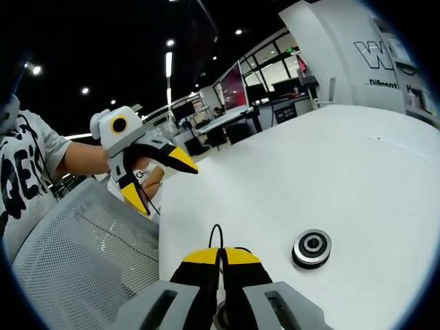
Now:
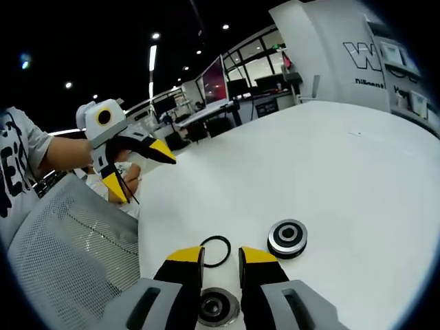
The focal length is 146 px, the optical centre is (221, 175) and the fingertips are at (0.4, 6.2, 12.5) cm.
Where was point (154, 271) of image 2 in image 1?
[170, 274]
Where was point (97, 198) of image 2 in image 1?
[115, 202]
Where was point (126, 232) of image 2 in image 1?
[145, 235]
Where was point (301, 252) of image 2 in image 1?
[324, 262]
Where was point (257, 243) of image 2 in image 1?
[280, 253]
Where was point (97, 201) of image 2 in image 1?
[115, 205]
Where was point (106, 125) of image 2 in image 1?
[121, 133]
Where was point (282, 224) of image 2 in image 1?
[307, 234]
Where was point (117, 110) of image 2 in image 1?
[133, 117]
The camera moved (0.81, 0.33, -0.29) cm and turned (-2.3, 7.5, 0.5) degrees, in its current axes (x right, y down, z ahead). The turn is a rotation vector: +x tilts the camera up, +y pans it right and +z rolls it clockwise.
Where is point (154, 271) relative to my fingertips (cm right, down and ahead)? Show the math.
Same point in image 1: (170, 274)
Lens distortion: too large to triangulate
Estimated depth ≈ 15.0 cm
Right of the camera ≈ -9.1 cm
Down from the camera ≈ 13.0 cm
From the fingertips = (right, down, depth) - fingertips = (-9.1, 13.0, 15.0) - (0.4, 6.2, 12.5) = (-9.5, 6.8, 2.5) cm
Between the fingers? no
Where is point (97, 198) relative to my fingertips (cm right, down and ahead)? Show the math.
Same point in image 1: (115, 202)
Lens distortion: too large to triangulate
Estimated depth ≈ 20.9 cm
Right of the camera ≈ -24.7 cm
Down from the camera ≈ 4.5 cm
From the fingertips = (right, down, depth) - fingertips = (-24.7, 4.5, 20.9) - (0.4, 6.2, 12.5) = (-25.1, -1.7, 8.4) cm
Between the fingers? no
